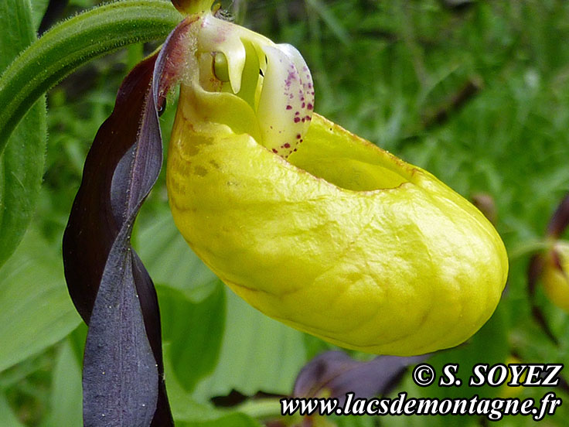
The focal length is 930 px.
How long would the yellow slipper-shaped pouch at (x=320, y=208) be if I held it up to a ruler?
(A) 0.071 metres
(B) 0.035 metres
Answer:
B
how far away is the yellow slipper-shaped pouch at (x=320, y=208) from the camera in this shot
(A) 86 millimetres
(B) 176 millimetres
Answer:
A
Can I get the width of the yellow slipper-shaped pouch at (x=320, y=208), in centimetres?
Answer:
1.9 centimetres.
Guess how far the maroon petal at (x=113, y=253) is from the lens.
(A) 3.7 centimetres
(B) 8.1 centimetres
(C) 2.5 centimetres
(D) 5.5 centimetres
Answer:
B
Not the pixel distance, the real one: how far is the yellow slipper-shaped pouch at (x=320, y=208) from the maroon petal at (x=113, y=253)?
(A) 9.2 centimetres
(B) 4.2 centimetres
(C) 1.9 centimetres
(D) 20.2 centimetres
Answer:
C
